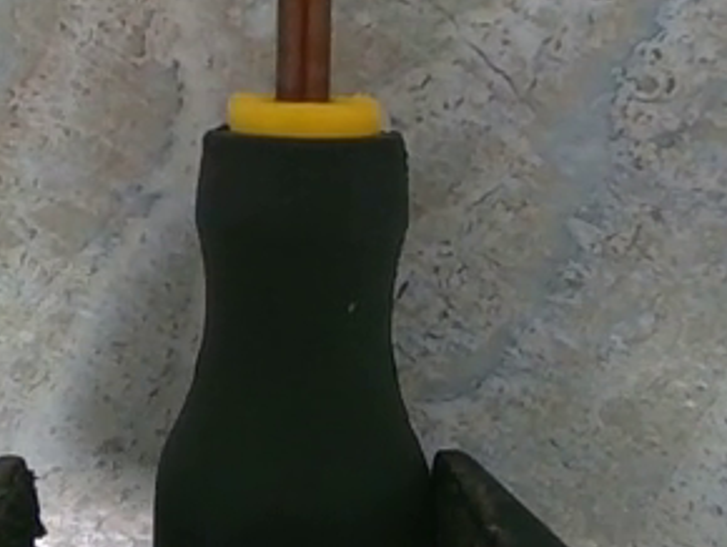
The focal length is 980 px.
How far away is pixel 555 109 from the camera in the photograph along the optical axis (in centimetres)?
9.9

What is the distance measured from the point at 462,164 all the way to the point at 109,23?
0.038m

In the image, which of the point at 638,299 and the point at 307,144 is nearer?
the point at 307,144

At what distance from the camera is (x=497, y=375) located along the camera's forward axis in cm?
10.6

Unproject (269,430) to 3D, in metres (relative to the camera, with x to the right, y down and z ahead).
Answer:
(-0.008, 0.013, 0.085)

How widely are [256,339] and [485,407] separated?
3.2 cm

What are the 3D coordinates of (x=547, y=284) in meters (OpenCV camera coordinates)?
(0.018, 0.001, 0.104)

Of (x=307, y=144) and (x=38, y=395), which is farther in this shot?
(x=38, y=395)

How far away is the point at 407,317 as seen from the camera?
10.4 centimetres

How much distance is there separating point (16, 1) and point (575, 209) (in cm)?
6.0

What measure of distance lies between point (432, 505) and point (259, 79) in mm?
44

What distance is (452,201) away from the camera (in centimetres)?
10.1

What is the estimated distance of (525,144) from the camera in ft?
0.327

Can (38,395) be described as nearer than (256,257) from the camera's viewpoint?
No

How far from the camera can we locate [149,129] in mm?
98

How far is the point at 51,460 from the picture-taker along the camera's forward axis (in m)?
0.108

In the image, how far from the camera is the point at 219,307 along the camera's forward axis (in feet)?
0.285

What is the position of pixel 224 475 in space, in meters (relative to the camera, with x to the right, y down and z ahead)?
(-0.012, 0.017, 0.085)

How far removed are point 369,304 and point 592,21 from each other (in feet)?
0.117

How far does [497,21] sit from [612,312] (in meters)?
0.032

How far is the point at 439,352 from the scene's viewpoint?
10.5 centimetres
